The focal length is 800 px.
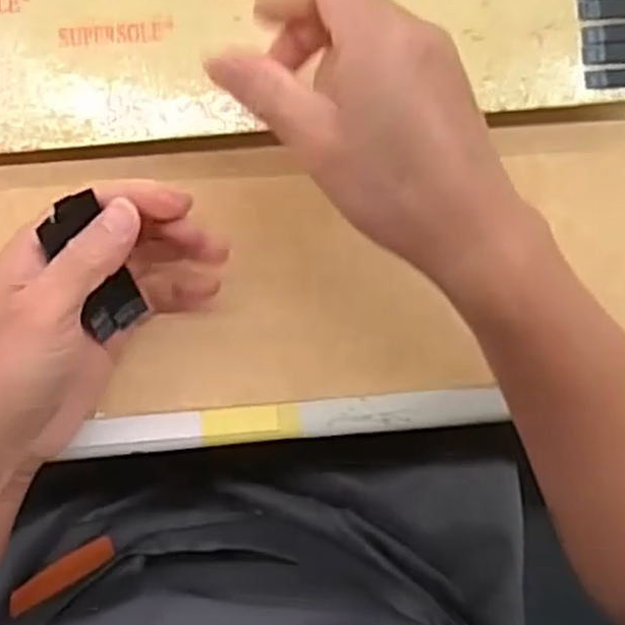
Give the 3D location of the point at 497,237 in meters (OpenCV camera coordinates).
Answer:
(0.063, -0.027, 0.289)

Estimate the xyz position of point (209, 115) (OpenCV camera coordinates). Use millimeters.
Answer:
(-49, -94, 373)

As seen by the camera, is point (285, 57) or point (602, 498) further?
point (602, 498)

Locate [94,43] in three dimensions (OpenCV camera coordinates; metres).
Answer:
(-0.102, -0.127, 0.359)

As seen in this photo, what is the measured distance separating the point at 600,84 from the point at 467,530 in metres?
0.284

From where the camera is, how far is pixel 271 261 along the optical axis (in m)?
0.394

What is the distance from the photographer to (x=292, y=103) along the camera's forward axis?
298 mm

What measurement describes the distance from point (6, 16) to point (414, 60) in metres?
0.196

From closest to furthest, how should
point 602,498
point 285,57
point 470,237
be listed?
point 470,237 < point 285,57 < point 602,498

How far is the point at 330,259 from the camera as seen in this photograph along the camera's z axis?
0.396 m

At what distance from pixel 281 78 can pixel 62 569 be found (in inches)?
13.30

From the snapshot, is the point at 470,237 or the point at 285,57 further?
the point at 285,57

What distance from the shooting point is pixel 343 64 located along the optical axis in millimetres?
288

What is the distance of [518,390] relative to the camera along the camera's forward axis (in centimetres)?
34.7

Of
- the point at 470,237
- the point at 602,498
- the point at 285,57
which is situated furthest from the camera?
the point at 602,498

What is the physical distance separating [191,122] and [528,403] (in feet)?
0.634

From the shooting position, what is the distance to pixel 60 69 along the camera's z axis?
355mm

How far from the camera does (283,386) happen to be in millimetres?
398

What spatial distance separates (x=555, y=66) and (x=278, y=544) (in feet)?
1.014

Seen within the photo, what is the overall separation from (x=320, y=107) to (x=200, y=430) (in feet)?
0.541

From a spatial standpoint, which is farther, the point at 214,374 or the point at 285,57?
the point at 214,374

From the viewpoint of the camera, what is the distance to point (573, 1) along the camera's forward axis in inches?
16.21

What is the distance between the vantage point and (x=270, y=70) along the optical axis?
0.301m
